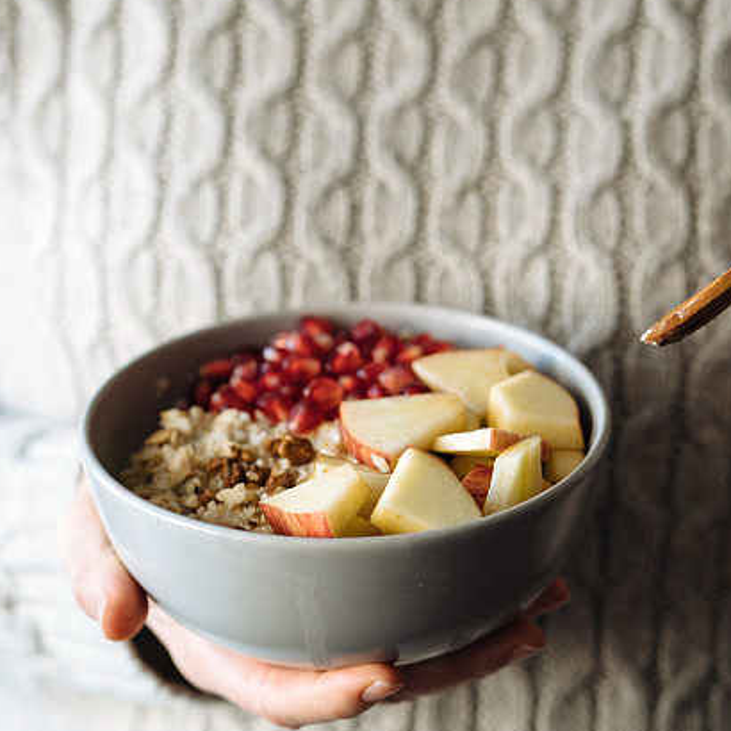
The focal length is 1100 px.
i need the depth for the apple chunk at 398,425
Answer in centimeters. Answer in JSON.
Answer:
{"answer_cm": 33.4}
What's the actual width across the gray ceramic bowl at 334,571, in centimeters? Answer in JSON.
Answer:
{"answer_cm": 13.1}
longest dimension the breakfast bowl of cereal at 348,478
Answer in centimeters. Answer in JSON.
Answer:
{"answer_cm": 15.1}
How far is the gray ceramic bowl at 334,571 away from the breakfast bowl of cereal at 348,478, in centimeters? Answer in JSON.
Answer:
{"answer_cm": 2.8}
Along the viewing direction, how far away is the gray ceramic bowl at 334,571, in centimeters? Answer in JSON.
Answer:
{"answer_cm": 28.7}
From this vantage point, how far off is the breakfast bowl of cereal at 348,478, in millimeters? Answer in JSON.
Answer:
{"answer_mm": 304}
